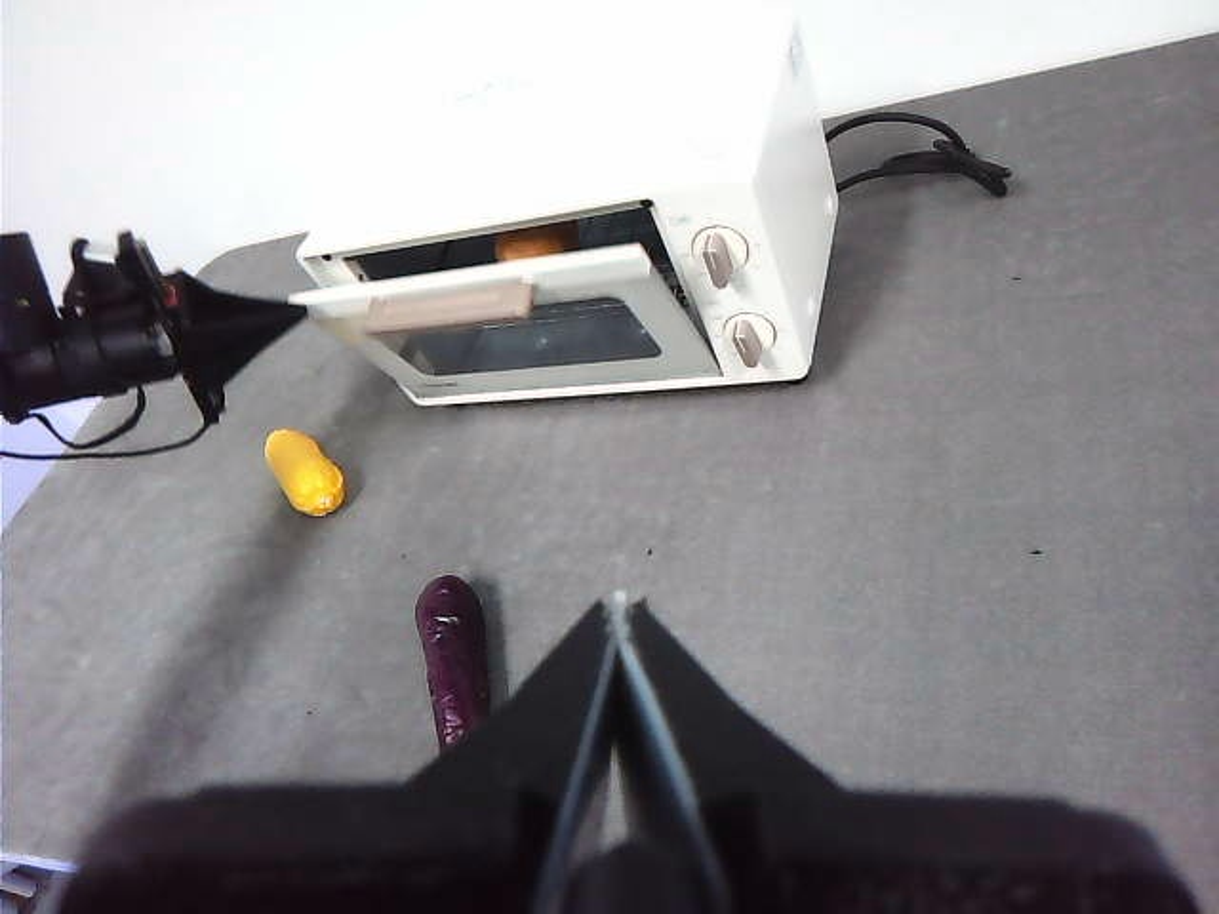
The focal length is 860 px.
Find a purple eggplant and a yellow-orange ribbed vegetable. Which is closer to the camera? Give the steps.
Purple eggplant: pixel (450, 623), depth ≈ 58.6 cm
Yellow-orange ribbed vegetable: pixel (307, 475), depth ≈ 74.4 cm
Comparison: 58.6 < 74.4
Closer to the camera: purple eggplant
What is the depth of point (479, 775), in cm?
8.0
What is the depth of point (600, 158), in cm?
57.0
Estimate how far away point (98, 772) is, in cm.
66.7
